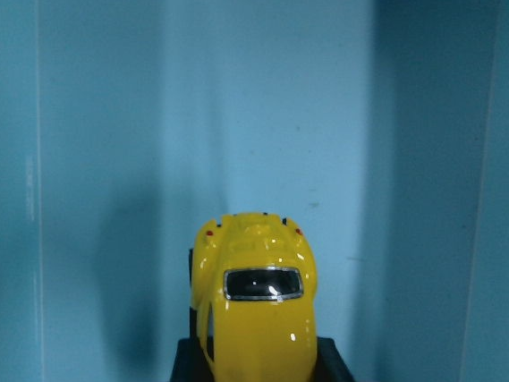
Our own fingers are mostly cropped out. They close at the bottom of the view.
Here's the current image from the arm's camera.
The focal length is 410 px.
Operator: Tell me the distance between the camera and the yellow beetle car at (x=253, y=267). Answer in a sentence.
Robot: Its depth is about 13.7 cm.
Operator: Need to align with the yellow beetle car: what's my horizontal and vertical correction? Tell me briefly.
Robot: Roughly 0.3 cm to the left and 4.3 cm up.
